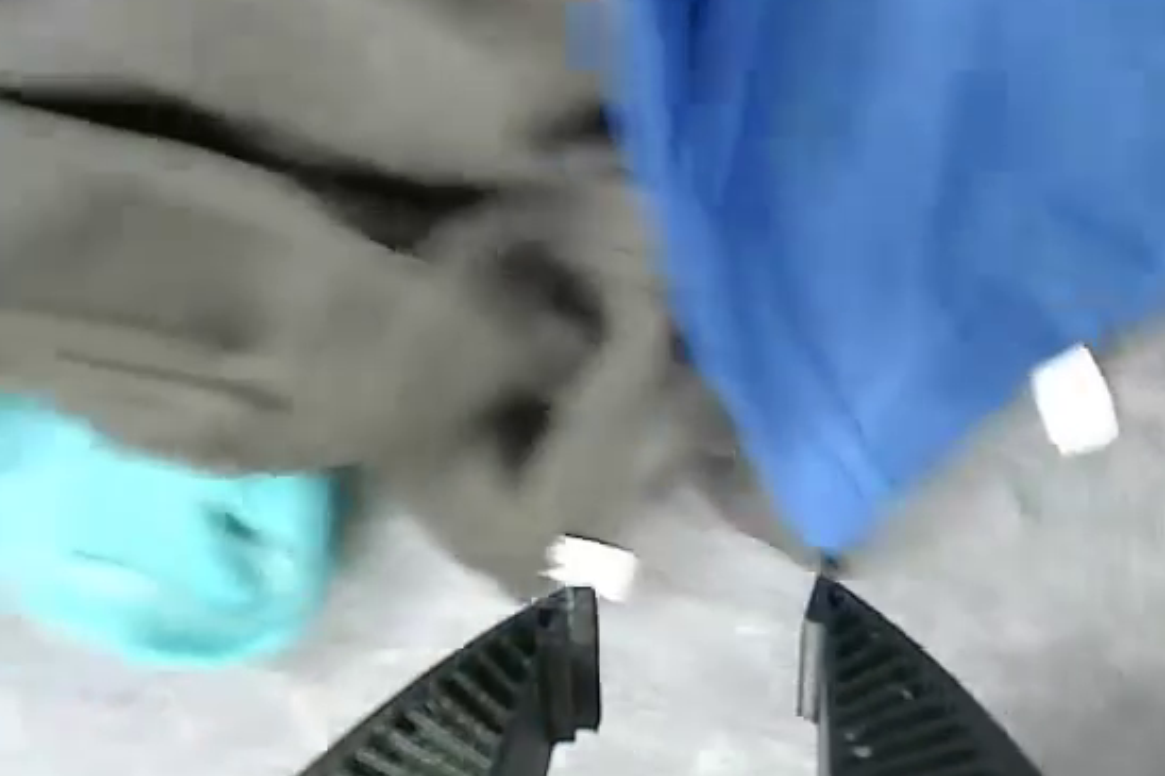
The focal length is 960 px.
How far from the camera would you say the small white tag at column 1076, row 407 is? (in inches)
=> 7.8 in
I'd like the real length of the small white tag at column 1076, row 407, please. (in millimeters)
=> 21 mm
